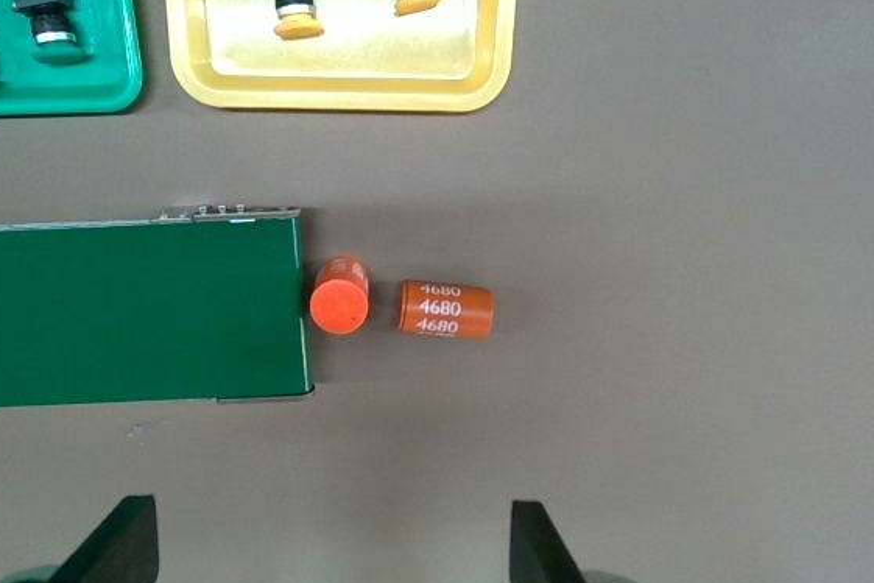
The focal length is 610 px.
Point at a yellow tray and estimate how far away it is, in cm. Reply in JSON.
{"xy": [443, 58], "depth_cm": 49.7}
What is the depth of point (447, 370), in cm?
58.4
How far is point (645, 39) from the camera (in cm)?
49.4
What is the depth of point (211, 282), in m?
0.48
